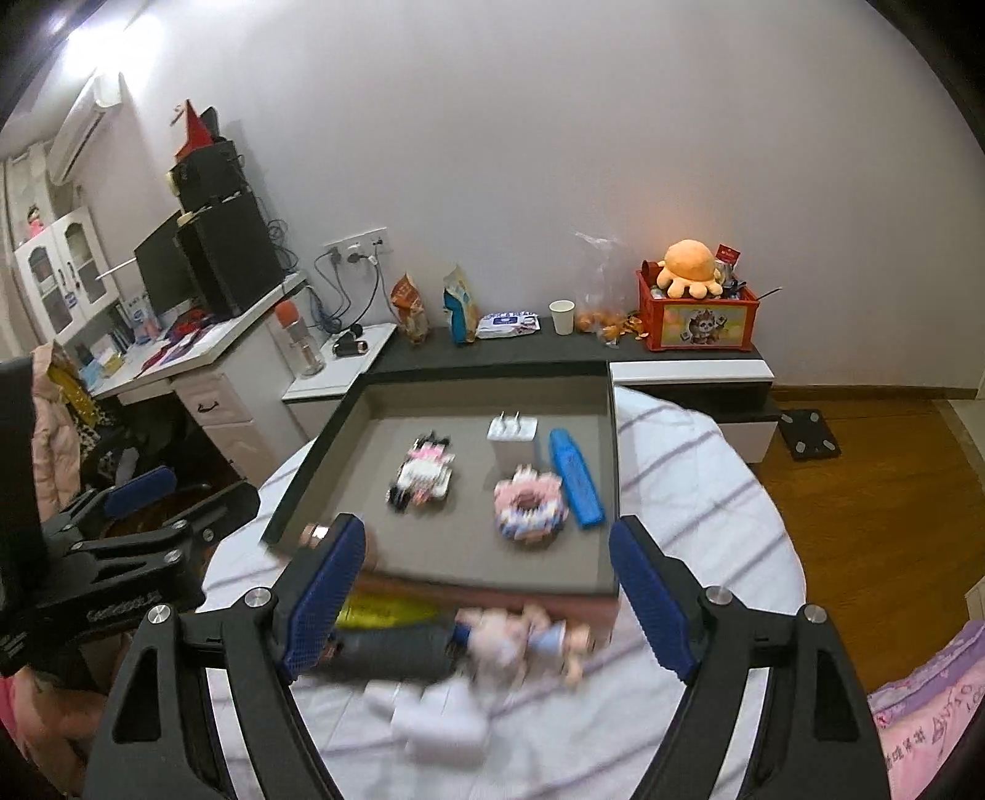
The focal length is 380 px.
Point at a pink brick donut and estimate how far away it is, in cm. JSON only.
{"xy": [530, 511], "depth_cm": 28.7}
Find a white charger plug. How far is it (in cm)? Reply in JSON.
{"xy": [513, 440], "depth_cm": 31.3}
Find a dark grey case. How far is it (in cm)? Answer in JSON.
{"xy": [388, 656], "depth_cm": 21.5}
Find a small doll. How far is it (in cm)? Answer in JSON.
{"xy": [524, 634], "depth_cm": 20.6}
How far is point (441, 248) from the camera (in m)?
1.107
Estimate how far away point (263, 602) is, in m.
0.069
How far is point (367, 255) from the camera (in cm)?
113.9
